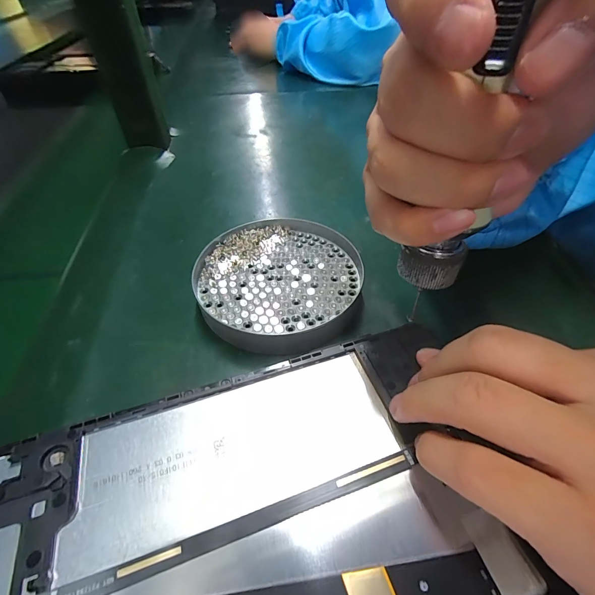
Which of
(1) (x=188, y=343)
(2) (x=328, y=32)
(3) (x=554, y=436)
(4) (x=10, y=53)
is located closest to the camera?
(3) (x=554, y=436)

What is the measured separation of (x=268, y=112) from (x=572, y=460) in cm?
52.6

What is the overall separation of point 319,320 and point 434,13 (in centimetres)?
15.4

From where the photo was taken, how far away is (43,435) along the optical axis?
0.467ft

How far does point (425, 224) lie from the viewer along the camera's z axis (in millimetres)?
115

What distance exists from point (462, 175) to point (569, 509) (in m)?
0.098

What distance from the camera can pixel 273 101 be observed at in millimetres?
533

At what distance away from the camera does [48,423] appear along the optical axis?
169 millimetres

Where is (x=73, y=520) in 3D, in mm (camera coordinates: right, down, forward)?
(-83, 83, 123)

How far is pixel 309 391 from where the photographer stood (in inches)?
6.44

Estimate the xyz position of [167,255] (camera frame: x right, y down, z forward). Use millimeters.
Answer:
(-105, -34, 269)

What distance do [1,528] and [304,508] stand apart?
4.37 inches

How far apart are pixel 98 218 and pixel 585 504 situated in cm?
34.8

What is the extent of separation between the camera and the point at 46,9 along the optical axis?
55.36 inches

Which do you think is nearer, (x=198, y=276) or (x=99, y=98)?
(x=198, y=276)

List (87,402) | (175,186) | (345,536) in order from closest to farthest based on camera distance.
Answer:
(345,536), (87,402), (175,186)

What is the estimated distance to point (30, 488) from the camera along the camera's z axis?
0.128 m

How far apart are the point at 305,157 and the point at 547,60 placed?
0.323 meters

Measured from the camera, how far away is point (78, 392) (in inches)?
7.17

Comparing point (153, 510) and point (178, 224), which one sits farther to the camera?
point (178, 224)

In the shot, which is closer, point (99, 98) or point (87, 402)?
point (87, 402)

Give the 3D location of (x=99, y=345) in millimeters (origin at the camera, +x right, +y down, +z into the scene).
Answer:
(-122, 30, 206)

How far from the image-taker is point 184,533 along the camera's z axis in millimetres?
121
